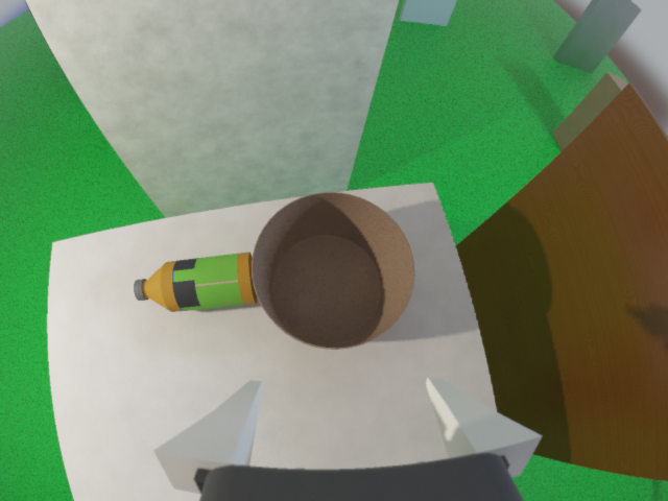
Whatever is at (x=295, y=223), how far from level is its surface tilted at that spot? Approx. 80°
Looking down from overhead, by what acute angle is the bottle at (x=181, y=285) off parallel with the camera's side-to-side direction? Approx. 9°
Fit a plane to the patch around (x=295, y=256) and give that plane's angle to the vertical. Approx. 90°
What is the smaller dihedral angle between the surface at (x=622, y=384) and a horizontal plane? Approx. 90°
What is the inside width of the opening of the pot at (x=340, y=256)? Approx. 7 inches
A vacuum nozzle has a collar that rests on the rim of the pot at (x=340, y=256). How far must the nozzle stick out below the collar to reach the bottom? Approx. 4 inches
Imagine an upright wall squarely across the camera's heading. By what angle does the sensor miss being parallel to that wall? Approx. 69°
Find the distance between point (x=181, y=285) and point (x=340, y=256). Approx. 9 inches
